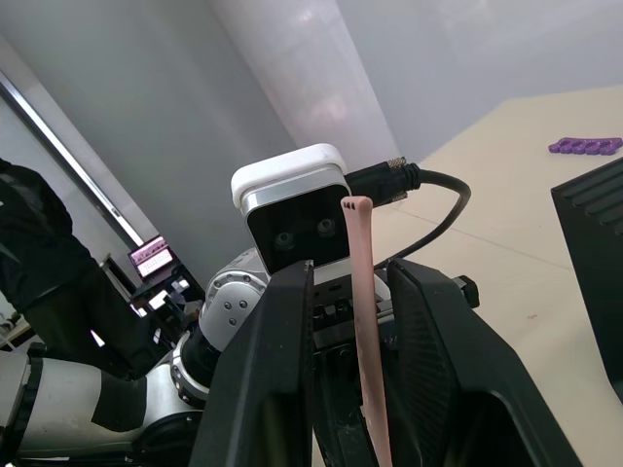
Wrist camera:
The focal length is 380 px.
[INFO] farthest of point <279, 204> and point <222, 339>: point <222, 339>
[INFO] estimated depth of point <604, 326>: 214 millimeters
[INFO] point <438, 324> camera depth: 66 millimeters
